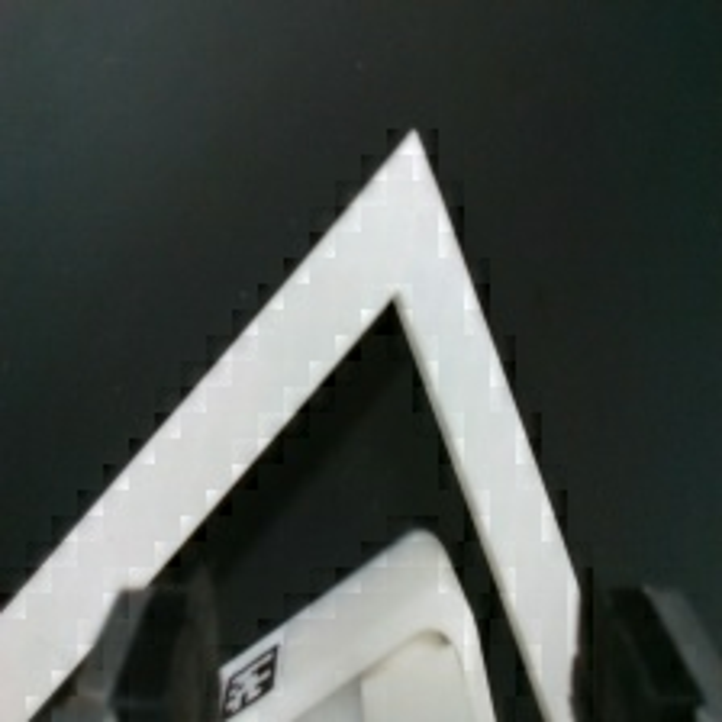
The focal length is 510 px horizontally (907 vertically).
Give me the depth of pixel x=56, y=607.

around 16.0 centimetres

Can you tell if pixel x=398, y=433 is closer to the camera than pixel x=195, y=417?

no

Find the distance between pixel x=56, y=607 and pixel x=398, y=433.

around 11.7 centimetres

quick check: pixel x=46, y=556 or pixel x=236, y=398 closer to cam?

pixel x=236, y=398

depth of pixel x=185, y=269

around 18.4 centimetres

